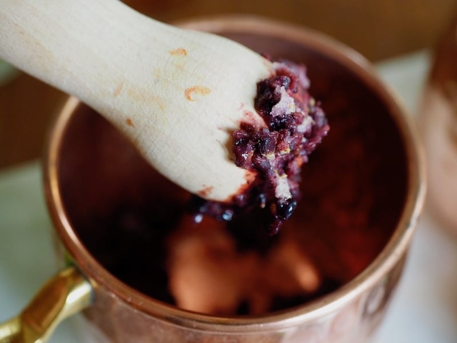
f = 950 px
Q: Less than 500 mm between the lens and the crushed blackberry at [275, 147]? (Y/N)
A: Y
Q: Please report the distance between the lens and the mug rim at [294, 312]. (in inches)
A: 7.6 in
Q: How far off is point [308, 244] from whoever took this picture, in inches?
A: 10.5 in
